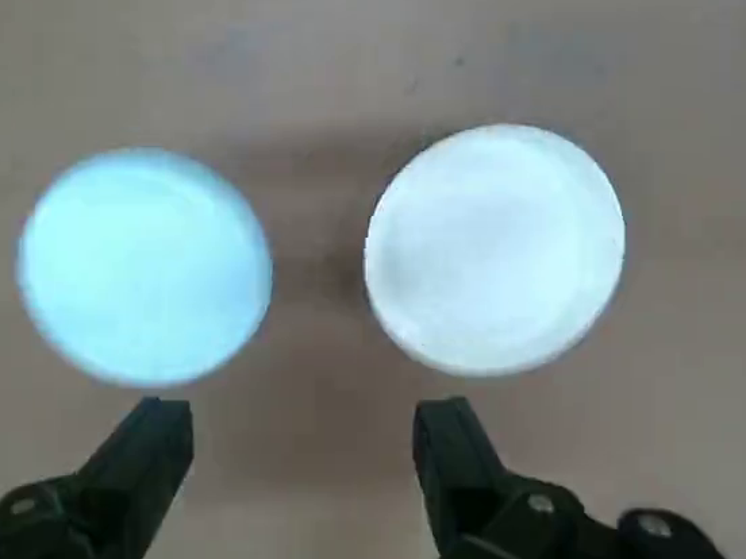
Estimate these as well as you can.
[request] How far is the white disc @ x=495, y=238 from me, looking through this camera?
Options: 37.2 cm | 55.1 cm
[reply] 37.2 cm
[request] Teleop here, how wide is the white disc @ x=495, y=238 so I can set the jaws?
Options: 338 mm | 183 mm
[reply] 183 mm
